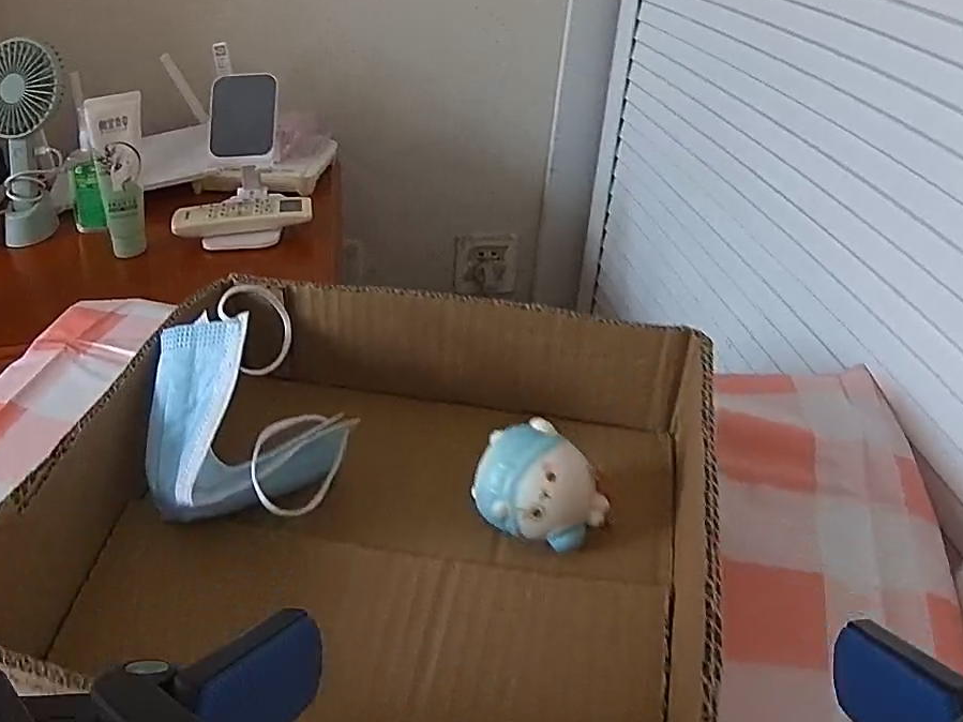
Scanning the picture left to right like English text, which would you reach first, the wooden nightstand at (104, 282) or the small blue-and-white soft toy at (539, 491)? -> The wooden nightstand.
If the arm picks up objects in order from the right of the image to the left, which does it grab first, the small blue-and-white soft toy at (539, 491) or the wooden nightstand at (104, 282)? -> The small blue-and-white soft toy.
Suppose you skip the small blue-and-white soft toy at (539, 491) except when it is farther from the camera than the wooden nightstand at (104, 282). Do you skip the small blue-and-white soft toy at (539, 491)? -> Yes.
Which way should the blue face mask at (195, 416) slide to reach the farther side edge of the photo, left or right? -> Right.
